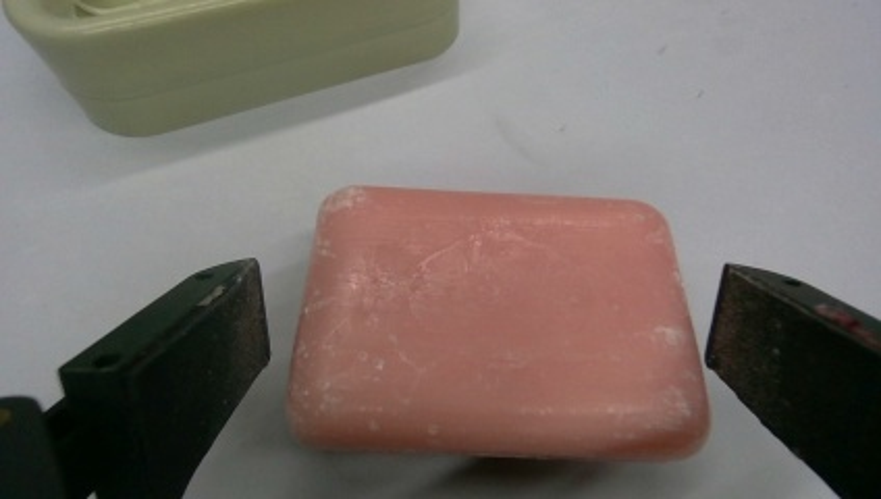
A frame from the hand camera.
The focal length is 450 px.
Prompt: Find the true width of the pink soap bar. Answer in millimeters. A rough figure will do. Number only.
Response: 69

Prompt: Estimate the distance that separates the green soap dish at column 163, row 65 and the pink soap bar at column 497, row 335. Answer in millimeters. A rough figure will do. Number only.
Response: 112

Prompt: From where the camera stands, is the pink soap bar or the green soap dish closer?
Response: pink soap bar

